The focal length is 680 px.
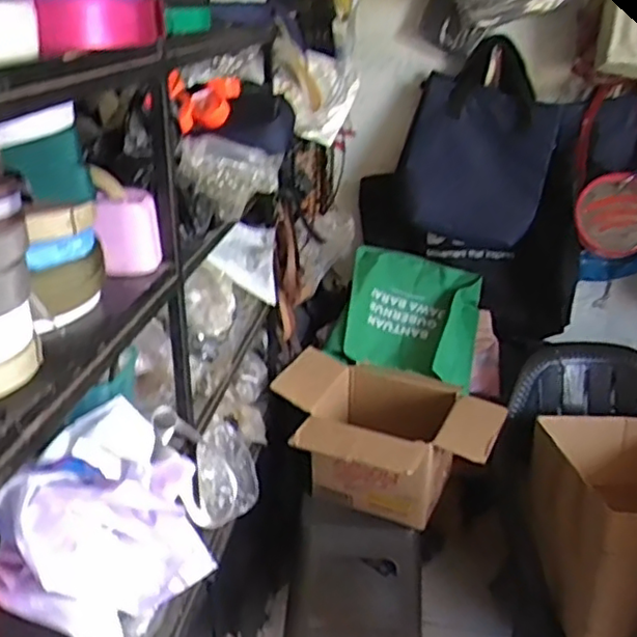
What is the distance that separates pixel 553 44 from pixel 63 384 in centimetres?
129.9

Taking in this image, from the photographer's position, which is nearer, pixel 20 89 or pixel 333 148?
pixel 20 89

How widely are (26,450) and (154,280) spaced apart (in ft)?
0.99

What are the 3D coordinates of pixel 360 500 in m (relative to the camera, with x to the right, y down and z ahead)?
(0.092, 0.397, 1.483)

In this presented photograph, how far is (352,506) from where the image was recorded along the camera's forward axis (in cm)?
150.8

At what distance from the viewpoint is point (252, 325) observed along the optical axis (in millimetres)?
1249

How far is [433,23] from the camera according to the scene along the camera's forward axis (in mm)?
1583

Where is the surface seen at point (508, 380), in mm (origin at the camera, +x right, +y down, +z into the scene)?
(479, 155, 1715)

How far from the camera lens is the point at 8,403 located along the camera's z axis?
575 millimetres

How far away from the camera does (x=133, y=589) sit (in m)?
0.75

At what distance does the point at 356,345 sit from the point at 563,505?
66.3 cm

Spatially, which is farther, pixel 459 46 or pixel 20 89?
pixel 459 46

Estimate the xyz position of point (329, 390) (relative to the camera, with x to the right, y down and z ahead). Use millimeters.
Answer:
(24, 162, 1534)

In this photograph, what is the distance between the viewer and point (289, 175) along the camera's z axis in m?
1.22

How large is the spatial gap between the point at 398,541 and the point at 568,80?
1.09m

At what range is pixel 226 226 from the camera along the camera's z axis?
3.422 feet

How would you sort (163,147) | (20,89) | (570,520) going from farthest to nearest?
(570,520) → (163,147) → (20,89)

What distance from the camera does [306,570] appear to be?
158.9cm

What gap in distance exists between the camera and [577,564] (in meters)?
1.32

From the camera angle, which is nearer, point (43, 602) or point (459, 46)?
point (43, 602)

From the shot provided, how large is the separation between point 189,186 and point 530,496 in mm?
1019

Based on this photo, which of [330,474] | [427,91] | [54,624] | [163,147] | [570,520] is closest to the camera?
[54,624]

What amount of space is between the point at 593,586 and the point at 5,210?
123.9cm
